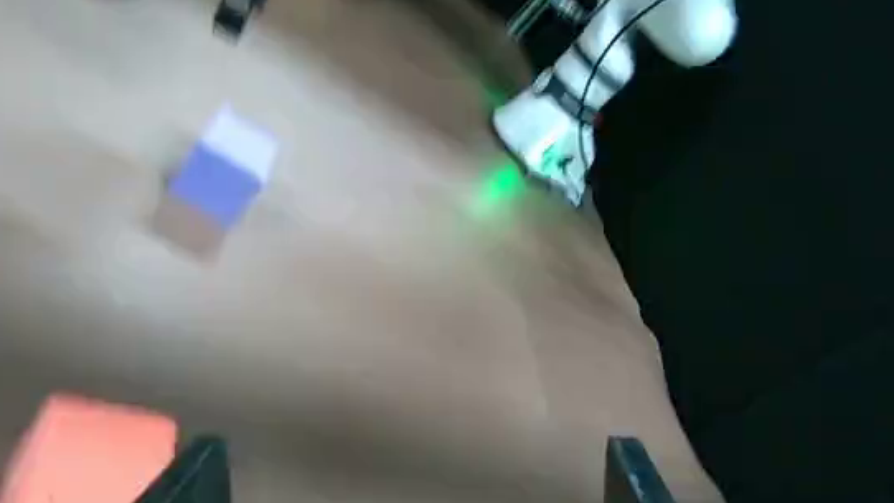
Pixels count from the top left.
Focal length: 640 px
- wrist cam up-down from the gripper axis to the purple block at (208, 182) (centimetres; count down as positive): -5.1
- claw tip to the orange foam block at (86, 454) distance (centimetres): 22.7
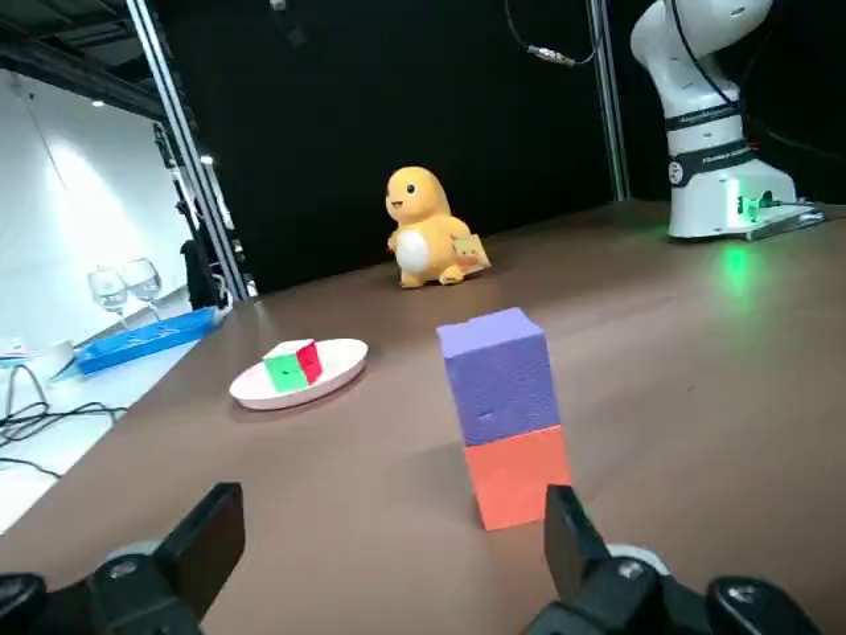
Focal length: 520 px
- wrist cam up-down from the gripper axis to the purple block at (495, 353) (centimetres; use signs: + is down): -1.6
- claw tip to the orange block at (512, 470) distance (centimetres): 17.6
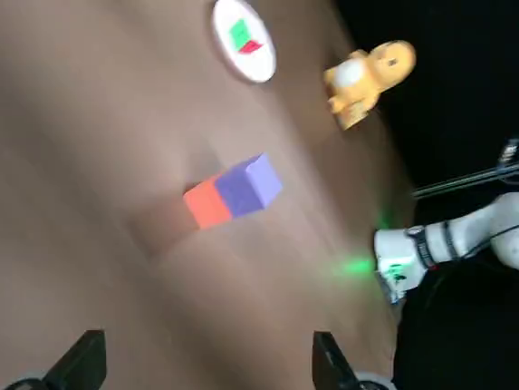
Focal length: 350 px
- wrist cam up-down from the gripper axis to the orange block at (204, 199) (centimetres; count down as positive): -3.8
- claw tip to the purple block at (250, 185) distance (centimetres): 31.9
